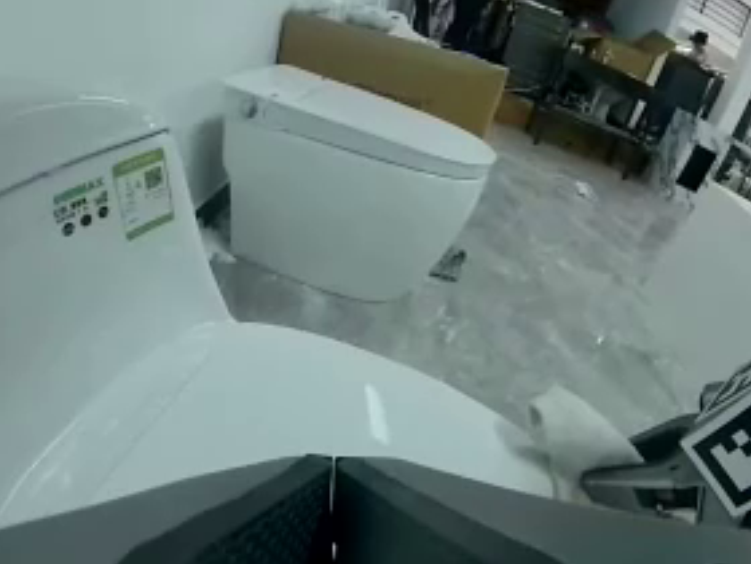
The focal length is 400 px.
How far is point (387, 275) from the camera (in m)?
1.09
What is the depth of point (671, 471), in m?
0.21
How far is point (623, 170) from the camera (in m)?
3.38
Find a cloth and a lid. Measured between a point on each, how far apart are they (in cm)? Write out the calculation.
Cloth: at (580, 441), depth ≈ 28.9 cm
Lid: at (312, 106), depth ≈ 93.2 cm
Gap across the image ≈ 56.3 cm
Depth gap = 93.2 - 28.9 = 64.3 cm
Straight-line distance = √(gap across the image² + depth gap²) = √(56.3² + 64.3²) = 85.5 cm
